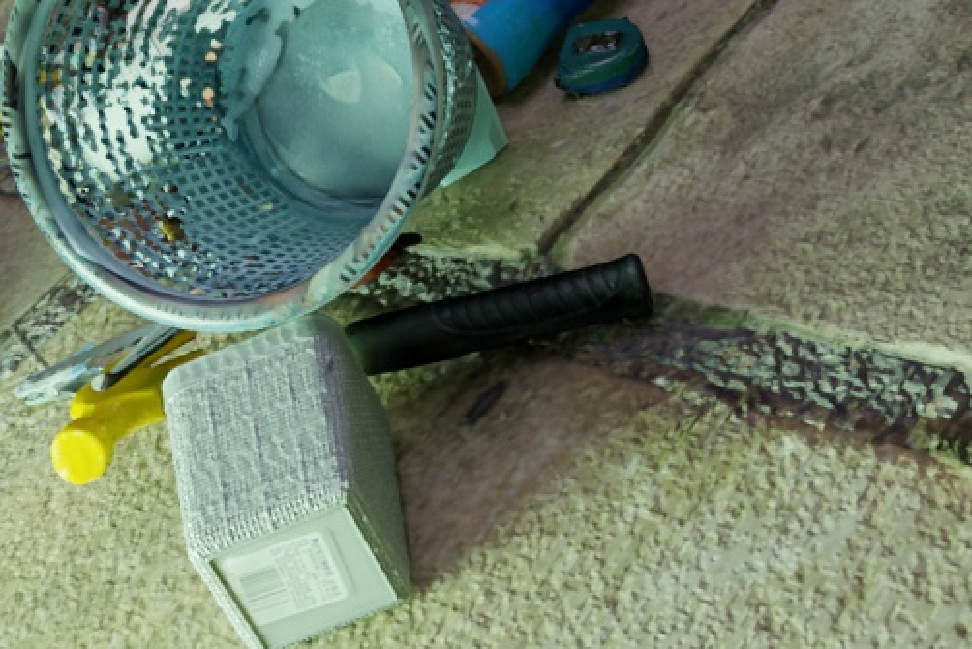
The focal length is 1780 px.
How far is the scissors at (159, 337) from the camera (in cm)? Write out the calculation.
Opposite edges: (19, 385), (419, 242)
Physical span across the view ≈ 22.8 cm
Span in pixels = sqrt((419 - 19)^2 + (385 - 242)^2) = 425 px
Depth = focal length * physical span / span in pixels = 1780 * 22.8 / 425 = 95.5 cm
